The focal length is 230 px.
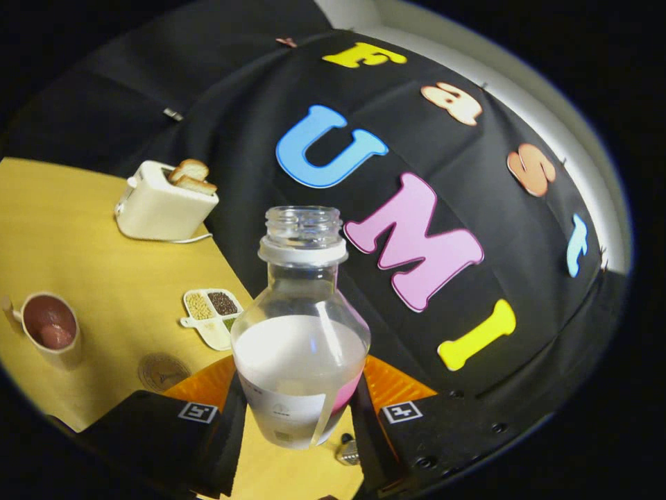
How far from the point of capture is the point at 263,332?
84mm

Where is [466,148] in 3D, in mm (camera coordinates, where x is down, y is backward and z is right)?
(-387, -589, 459)

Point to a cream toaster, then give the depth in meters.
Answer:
[165,206], 0.364 meters

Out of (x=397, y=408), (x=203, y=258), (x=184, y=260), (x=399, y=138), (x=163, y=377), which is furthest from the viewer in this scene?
(x=399, y=138)

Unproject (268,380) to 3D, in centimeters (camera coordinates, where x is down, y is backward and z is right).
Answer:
(6.2, -7.6, -2.5)

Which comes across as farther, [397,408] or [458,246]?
[458,246]

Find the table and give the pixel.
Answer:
(82, 278)

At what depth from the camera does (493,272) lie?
0.573 meters

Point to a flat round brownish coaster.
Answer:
(162, 371)

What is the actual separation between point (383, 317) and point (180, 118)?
4.079ft

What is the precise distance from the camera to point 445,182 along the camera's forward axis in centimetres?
60.3

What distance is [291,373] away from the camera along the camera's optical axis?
76 mm

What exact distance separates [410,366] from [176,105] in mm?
1503

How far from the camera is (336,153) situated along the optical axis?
0.649m

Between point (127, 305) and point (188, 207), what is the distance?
0.897 feet

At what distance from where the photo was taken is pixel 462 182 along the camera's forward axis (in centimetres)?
59.4

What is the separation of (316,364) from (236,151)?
2.764 ft

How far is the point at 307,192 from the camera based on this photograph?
66.0 centimetres

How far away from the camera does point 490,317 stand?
0.566 metres

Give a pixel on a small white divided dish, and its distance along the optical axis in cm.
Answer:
[211,314], 38.2 cm

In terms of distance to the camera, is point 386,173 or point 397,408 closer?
point 397,408

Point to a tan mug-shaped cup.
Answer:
(50,326)
